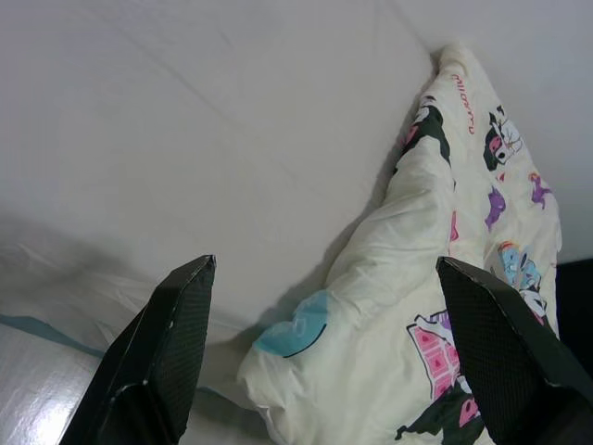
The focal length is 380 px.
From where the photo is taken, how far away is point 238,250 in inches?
14.11

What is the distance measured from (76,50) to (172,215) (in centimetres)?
17.2

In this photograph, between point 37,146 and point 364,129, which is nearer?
point 37,146

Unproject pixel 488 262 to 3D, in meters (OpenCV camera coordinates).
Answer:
(0.385, 0.106, 0.745)

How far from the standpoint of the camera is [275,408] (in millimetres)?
295

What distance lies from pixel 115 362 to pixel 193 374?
0.025 m

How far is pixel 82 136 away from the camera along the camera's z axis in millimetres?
302

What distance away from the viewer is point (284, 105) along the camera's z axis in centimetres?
46.7

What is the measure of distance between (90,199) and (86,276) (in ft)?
0.238

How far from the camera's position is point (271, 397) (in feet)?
0.958

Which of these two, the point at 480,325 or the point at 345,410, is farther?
the point at 345,410

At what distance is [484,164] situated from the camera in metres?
0.822

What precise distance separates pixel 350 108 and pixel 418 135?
5.03 inches

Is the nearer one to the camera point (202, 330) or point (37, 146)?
point (202, 330)

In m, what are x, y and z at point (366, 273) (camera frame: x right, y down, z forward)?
(0.068, 0.065, 0.380)

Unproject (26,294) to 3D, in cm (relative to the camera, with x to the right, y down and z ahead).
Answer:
(-29.8, 9.0, 38.3)

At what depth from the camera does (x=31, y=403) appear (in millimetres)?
574

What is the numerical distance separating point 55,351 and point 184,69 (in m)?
0.546

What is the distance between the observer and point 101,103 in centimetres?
32.1

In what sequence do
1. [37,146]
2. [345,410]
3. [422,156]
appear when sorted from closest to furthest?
[37,146], [345,410], [422,156]

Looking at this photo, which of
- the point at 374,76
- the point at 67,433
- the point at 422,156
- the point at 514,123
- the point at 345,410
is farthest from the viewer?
the point at 514,123

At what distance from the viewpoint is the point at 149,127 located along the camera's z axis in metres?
0.342

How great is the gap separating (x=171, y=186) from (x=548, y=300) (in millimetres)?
925
